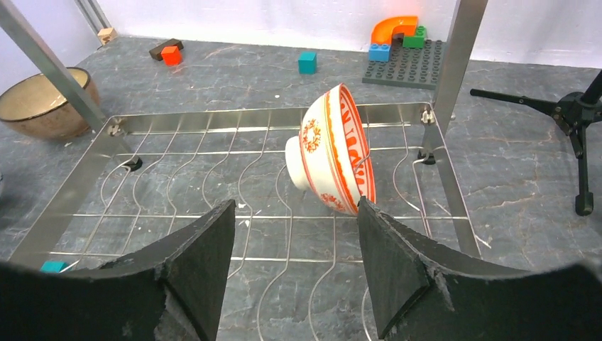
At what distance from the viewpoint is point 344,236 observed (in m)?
0.31

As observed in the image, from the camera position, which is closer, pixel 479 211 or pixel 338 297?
pixel 338 297

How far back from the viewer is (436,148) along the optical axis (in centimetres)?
29.7

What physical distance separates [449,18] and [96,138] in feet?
1.74

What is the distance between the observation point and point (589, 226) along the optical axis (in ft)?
0.95

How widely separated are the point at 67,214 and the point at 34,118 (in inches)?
7.66

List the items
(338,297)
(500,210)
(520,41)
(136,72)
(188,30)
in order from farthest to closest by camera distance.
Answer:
(188,30) > (136,72) > (520,41) > (500,210) > (338,297)

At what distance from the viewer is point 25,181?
0.42 meters

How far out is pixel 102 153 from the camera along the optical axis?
344 mm

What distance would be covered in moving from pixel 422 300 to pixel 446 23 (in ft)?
1.78

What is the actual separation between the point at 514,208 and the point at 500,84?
223 mm

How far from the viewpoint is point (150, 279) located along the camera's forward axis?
0.06 metres

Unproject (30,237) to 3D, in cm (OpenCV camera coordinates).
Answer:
(-23.2, 5.7, 26.2)

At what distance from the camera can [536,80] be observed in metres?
0.44

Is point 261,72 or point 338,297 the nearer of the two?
point 338,297

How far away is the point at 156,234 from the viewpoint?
337mm

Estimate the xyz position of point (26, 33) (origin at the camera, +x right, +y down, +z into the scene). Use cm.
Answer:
(-23.9, -12.1, 26.8)

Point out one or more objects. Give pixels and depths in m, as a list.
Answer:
- floral bowl (330,153): 0.216 m
- upright post (465,42): 0.254 m
